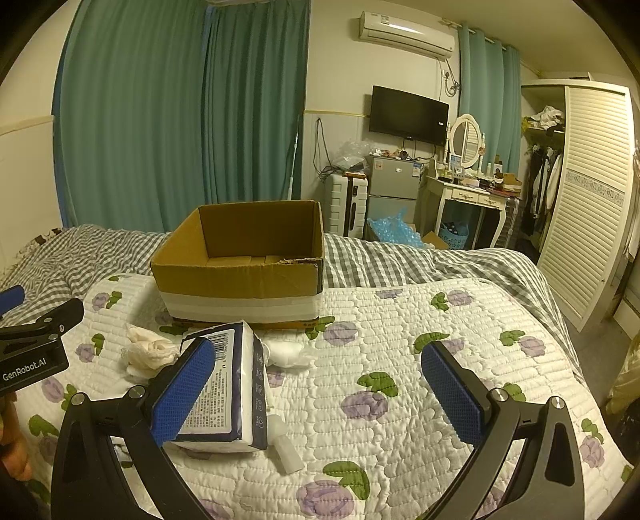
Farther one, the white quilt seen at [400, 320] or the surface at [123, 178]?
[A] the white quilt seen at [400, 320] [B] the surface at [123, 178]
[B]
Say whether the tissue pack seen at [230, 384] sits closer to the lens than the white wad seen at [288, 354] does.
[A] No [B] Yes
[B]
I'd like the distance from the camera to the surface at [418, 124].
[A] 1.73 m [B] 3.72 m
[A]
Is the camera closer to the surface at [396, 156] than to the surface at [300, 254]?
[A] Yes [B] No
[B]
Estimate the real-world distance between the surface at [451, 136] and the white quilt seen at [400, 320].
[A] 2.17 m [B] 3.65 m
[A]
